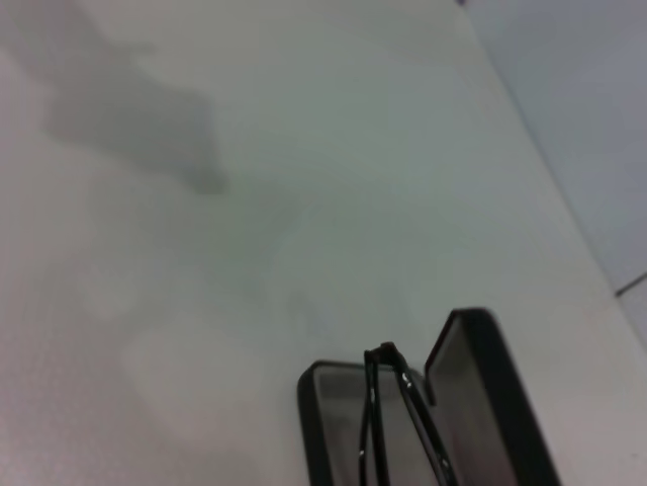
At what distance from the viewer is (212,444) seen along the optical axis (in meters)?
0.266

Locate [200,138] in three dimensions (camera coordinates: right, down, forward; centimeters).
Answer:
(-7.7, -6.3, 36.4)

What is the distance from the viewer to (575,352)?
0.431 meters

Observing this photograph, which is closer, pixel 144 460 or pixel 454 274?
pixel 144 460

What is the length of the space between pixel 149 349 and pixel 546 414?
24.4 centimetres

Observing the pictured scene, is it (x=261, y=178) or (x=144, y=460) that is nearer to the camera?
(x=144, y=460)

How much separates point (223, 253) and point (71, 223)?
0.075 metres

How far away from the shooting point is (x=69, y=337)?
263 millimetres

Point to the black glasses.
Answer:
(376, 426)

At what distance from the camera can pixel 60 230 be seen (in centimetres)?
28.8

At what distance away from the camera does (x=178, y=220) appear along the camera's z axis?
0.323 metres

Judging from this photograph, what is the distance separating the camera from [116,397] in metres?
0.259

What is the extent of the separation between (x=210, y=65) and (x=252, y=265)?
15.7cm

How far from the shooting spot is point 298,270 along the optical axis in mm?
343

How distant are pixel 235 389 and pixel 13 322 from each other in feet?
0.322

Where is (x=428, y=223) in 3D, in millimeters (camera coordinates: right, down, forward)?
(69, -15, 429)

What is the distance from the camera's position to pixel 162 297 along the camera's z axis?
293mm
